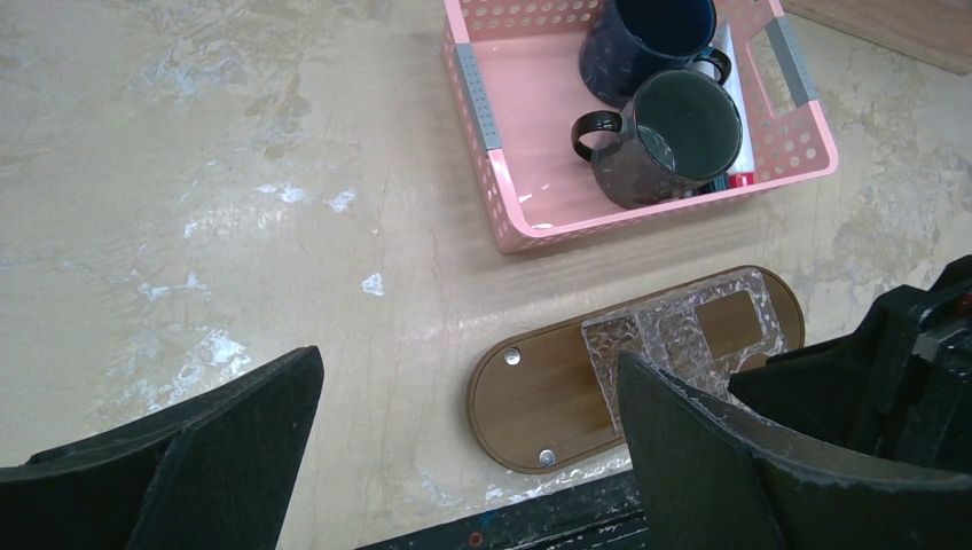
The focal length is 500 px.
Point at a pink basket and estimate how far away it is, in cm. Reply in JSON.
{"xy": [515, 39], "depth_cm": 44.4}
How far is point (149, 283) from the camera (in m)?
0.337
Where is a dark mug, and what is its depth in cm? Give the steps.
Position in the image: (619, 46)
Edges: (579, 61), (714, 31)
Span in pixels = √((714 - 579)² + (61 - 31)²) = 138 px
True span ≈ 11.1 cm
Distance from the camera = focal length × true span / span in pixels = 500 × 11.1 / 138 = 40.2 cm
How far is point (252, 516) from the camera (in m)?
0.104
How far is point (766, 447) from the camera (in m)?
0.076
